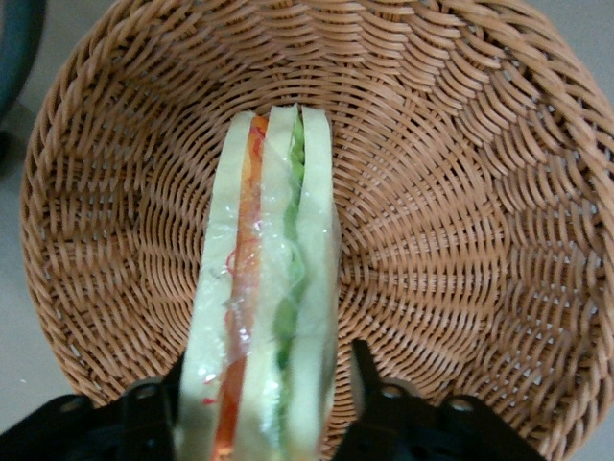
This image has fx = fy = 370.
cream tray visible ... N
dist the point at 486,262 to the round reddish-brown wicker basket at 460,192 ... 40mm
